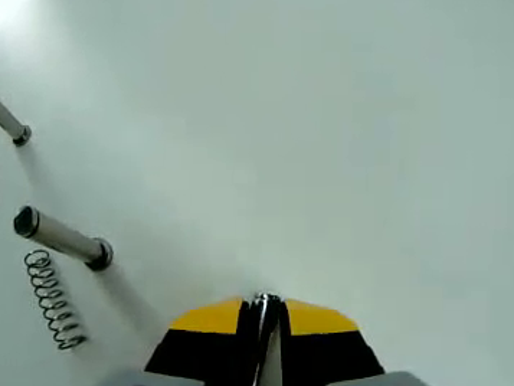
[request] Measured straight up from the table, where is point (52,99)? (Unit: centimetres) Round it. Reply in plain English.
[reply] It's 0 cm up.
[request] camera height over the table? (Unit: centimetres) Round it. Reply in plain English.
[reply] It's 14 cm up.
